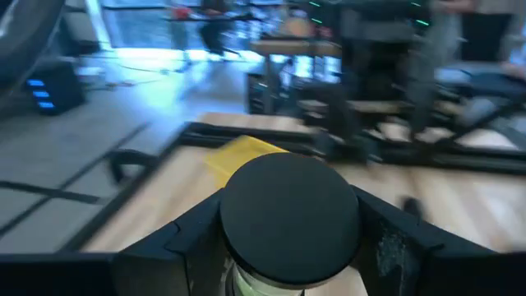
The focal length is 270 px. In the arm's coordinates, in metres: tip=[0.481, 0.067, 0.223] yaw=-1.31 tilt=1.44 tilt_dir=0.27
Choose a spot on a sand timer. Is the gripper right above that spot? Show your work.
Sand timer: at (289, 222)
Going straight down, the gripper lands at: (289, 197)
Error right in the image ≈ -0.002 m
Error up in the image ≈ -0.026 m
Image right, in the arm's axes = (cos(yaw), sin(yaw)) = (cos(-1.31), sin(-1.31)) = (0.258, -0.966)
Image up, in the arm's axes = (-sin(yaw), cos(yaw)) = (0.966, 0.258)
Move = error right × image right + error up × image up = -0.002 × (0.258, -0.966) + (-0.026) × (0.966, 0.258) = (-0.026, -0.005) m
Target = tip + move = (0.481, 0.067) + (-0.026, -0.005) = (0.455, 0.062) m
Length of the move = √((-0.026)² + (-0.005)²) = 0.026 m
Lined up (within 0.02 m)? 0.026 ≥ 0.02, so no
